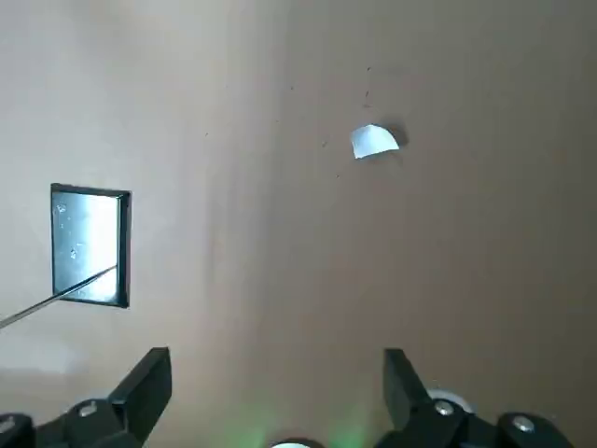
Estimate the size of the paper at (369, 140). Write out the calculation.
Physical size ≈ 6.0 cm
Opposite edges: (353, 144), (391, 135)
Size in the image = √((391 - 353)² + (144 - 135)²) = 39 px
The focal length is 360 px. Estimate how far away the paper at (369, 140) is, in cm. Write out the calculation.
Distance from the camera = focal length · physical size / size in the image = 360 · 6.0 / 39 = 55.4 cm
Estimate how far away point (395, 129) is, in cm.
57.2
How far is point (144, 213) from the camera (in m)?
0.613
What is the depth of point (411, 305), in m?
0.623
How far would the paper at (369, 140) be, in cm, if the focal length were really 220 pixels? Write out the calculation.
Distance from the camera = focal length · physical size / size in the image = 220 · 6.0 / 39 = 33.8 cm
